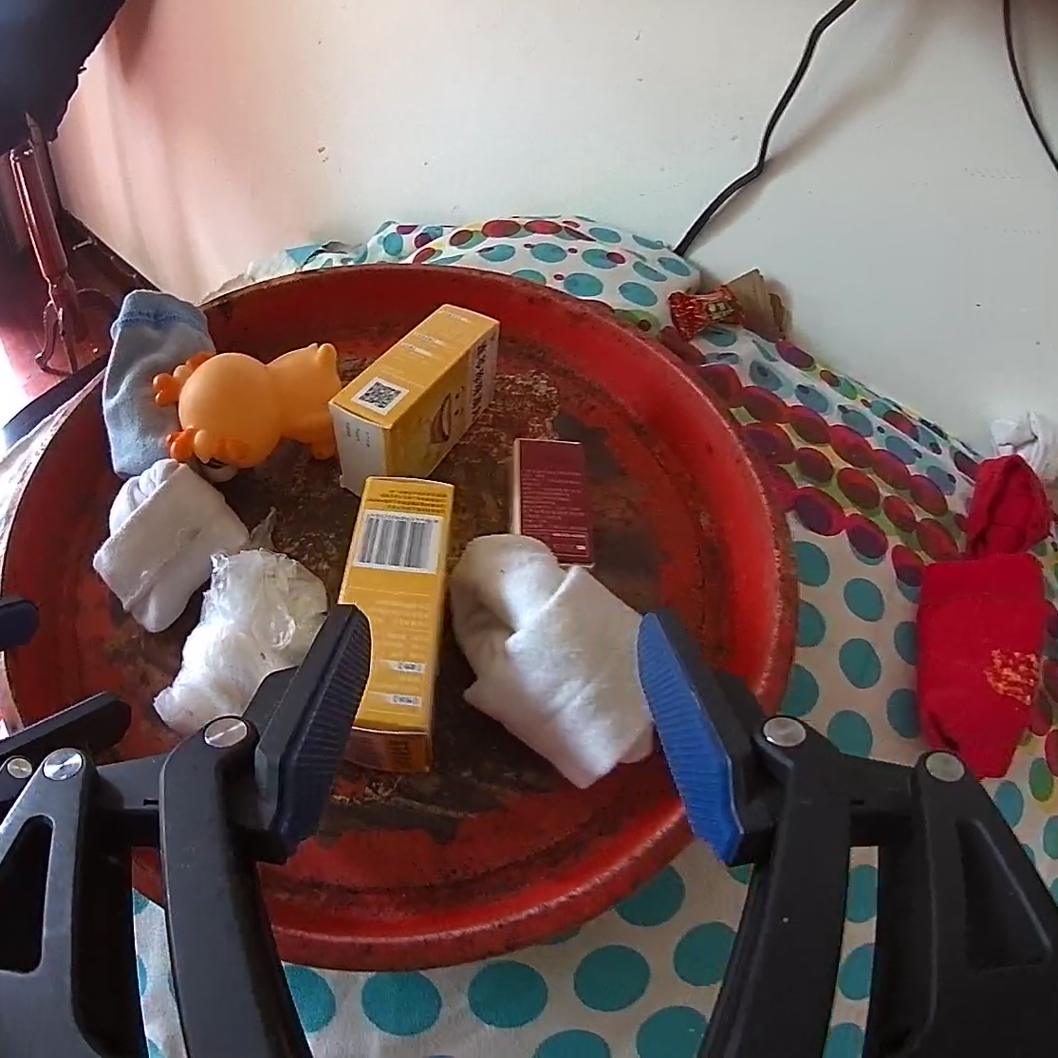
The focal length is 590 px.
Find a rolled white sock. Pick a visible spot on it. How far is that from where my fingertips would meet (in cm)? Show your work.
Where the fingertips would meet: pixel (507, 630), depth ≈ 12.9 cm
Rolled white sock: pixel (553, 660), depth ≈ 15.7 cm
Forward = object depth - fingertip depth = 15.7 - 12.9 = 2.8 cm
Right of the fingertips ≈ 1.3 cm
Down from the fingertips ≈ 1.7 cm
Distance = √(forward² + right² + down²) = √(2.8² + 1.3² + 1.7²) = 3.5 cm
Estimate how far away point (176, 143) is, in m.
0.81
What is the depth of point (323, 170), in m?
0.61
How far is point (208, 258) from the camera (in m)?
0.95
